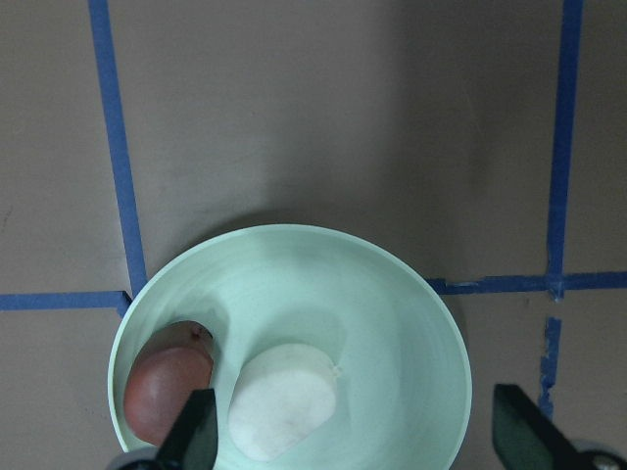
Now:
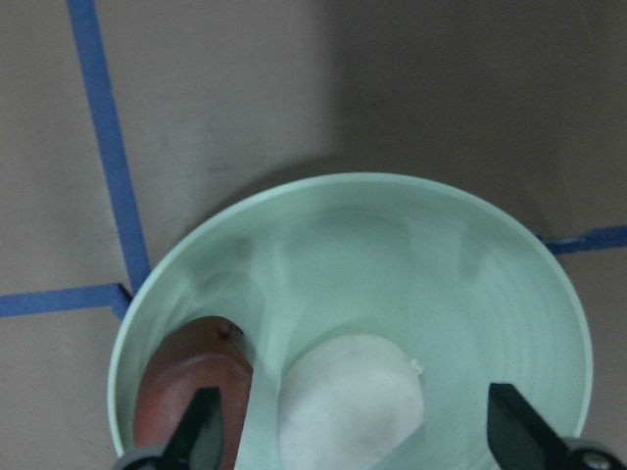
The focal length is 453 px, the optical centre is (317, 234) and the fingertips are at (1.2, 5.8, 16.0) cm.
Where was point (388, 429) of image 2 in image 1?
[307, 415]
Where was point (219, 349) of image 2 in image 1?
[190, 345]
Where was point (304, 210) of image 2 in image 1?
[261, 247]
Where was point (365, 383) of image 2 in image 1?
[294, 380]
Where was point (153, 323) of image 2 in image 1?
[145, 323]
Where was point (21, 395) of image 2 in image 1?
[44, 370]
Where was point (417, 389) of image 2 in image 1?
[332, 387]
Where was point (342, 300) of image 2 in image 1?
[288, 320]
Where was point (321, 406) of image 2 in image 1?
[259, 393]
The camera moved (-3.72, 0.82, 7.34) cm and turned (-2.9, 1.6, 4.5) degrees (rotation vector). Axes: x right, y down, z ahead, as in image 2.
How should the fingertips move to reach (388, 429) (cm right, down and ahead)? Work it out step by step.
In image 1: (307, 415)
Lens distortion: small
Without the rotation = (307, 415) rotated by (2.9, -1.6, -4.5) degrees = (308, 390)
Parallax in x = 308 - 388 = -80 px
Pixels from centre = 308 - 317 = -9 px
Depth = (focal length * move right - pixels from centre * move ahead) / parallax = (453 * (-3.72) - (-9) * 7.34) / (-80) = (-1685.16 - (-66.06)) / (-80) = -1619.1 / (-80) = 20.2 cm
Right of the camera = (x - centre x) * depth / focal length = (388 - 317) * 20.2 / 453 = 3.2 cm
Down from the camera = (y - centre y) * depth / focal length = (429 - 234) * 20.2 / 453 = 8.7 cm
Offset = (right, down, depth) - fingertips = (3.2, 8.7, 20.2) - (1.2, 5.8, 16.0) = (2.0, 2.9, 4.2) cm
Would closing now pinch that exact spot? no
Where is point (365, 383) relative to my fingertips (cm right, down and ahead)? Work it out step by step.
In image 1: (294, 380)
Lens distortion: small
Without the rotation = (294, 380) rotated by (2.9, -1.6, -4.5) degrees = (292, 357)
Parallax in x = 292 - 365 = -73 px
Pixels from centre = 292 - 317 = -25 px
Depth = (focal length * move right - pixels from centre * move ahead) / parallax = (453 * (-3.72) - (-25) * 7.34) / (-73) = (-1685.16 - (-183.5)) / (-73) = -1501.66 / (-73) = 20.6 cm
Right of the camera = (x - centre x) * depth / focal length = (365 - 317) * 20.6 / 453 = 2.2 cm
Down from the camera = (y - centre y) * depth / focal length = (383 - 234) * 20.6 / 453 = 6.8 cm
Offset = (right, down, depth) - fingertips = (2.2, 6.8, 20.6) - (1.2, 5.8, 16.0) = (1.0, 1.0, 4.6) cm
Would closing now pinch that exact spot? no
